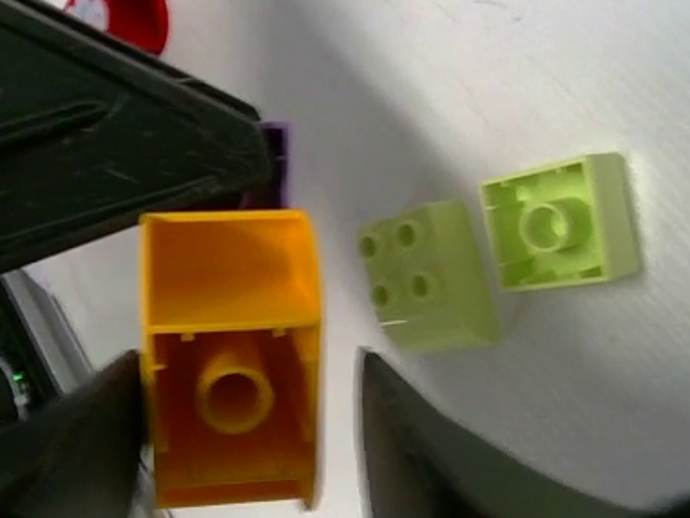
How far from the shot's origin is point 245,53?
11.52 inches

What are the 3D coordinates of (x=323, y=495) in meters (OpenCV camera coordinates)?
(-0.009, 0.101, 0.298)

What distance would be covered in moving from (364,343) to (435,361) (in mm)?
32

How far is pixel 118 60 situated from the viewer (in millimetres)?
134

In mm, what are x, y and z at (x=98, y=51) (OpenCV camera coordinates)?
(-47, -39, 133)

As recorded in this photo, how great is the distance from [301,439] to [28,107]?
0.084 meters

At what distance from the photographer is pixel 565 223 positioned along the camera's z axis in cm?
18.6

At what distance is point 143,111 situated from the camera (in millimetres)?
139

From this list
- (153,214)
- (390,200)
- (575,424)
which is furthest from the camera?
(390,200)

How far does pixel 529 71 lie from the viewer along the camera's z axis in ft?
0.692

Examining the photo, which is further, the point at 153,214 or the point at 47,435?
the point at 153,214

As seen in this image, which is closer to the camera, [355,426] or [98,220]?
[98,220]

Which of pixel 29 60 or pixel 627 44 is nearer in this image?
pixel 29 60

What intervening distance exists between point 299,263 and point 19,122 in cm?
6.1

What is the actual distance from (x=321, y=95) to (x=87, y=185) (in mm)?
142

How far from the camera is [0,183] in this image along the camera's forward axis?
136 mm

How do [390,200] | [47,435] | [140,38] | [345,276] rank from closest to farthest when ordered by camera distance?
[47,435], [390,200], [345,276], [140,38]

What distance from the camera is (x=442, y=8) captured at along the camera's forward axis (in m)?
0.228

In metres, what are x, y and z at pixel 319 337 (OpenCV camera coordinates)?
(-0.005, 0.014, 0.128)

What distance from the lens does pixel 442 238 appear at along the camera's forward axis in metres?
0.218

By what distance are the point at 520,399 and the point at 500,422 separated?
0.038ft

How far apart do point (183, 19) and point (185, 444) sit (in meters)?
0.238

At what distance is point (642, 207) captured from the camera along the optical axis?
195 mm
